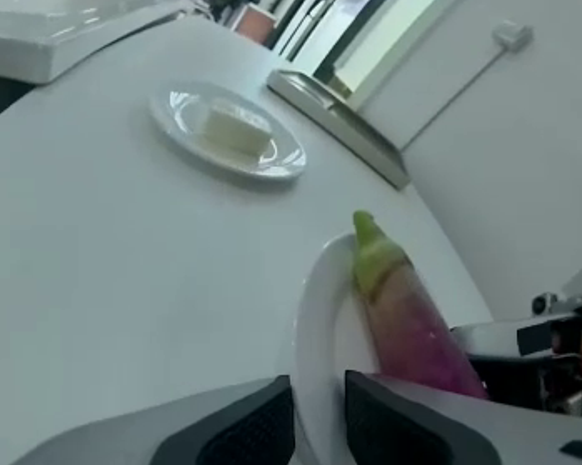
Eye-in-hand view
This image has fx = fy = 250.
### How far would I have to move to get from the surface at (414, 97) to the surface at (185, 77) in a straight line, in inches?
Roughly 29 in

### Check whether the distance from the camera to the surface at (526, 275) is below 8.2 in.
No

### For this image, is the camera closer to the surface at (414, 97) or not, when compared with the surface at (137, 244)?
No

### Can you estimate how far the surface at (526, 275) is from the surface at (137, 244), in inches?
Roughly 26 in

### closer to camera: the surface at (185, 77) or the surface at (169, 134)?
The surface at (169, 134)

